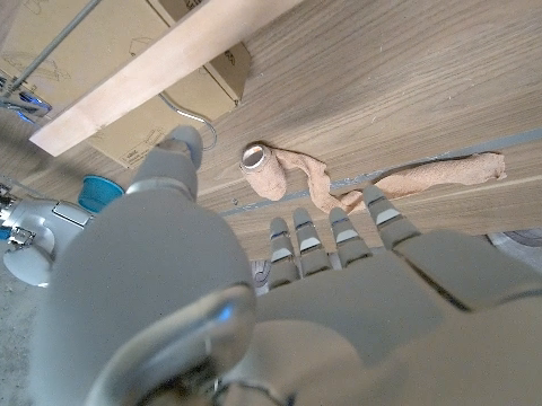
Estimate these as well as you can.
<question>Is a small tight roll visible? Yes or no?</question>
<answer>yes</answer>
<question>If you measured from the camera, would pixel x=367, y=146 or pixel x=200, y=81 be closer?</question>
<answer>pixel x=200, y=81</answer>
